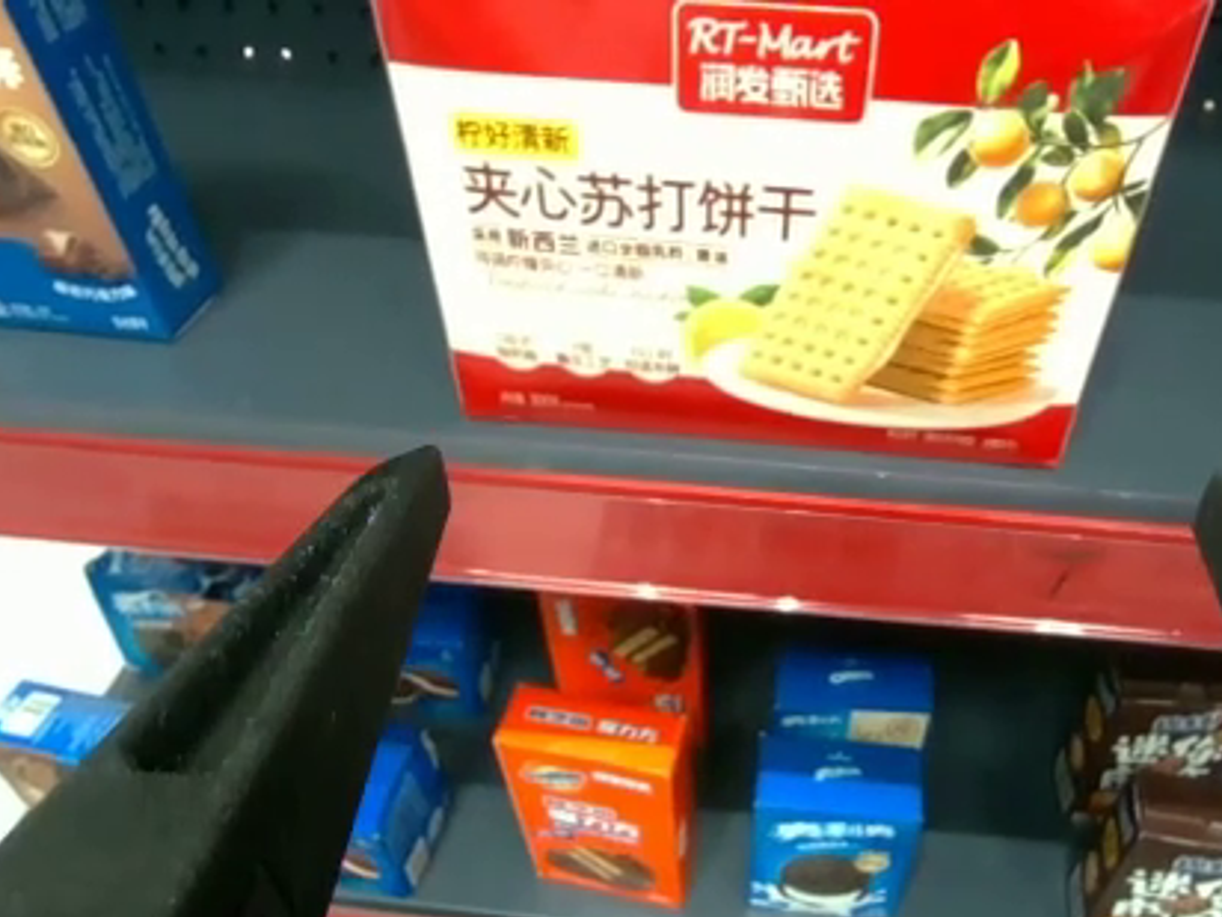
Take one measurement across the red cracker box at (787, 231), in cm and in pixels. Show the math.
Actual size ≈ 19.6 cm
Edge pixels: (425, 231), (1134, 231)
Apparent size = 1134 − 425 = 709 px
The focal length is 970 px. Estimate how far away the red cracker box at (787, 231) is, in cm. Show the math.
Distance = focal length × actual size / apparent size = 970 × 19.6 / 709 = 26.8 cm
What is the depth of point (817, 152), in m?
0.247
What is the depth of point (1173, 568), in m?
0.302
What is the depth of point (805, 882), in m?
0.583
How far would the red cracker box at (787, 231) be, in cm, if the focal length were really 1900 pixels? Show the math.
Distance = focal length × actual size / apparent size = 1900 × 19.6 / 709 = 52.5 cm
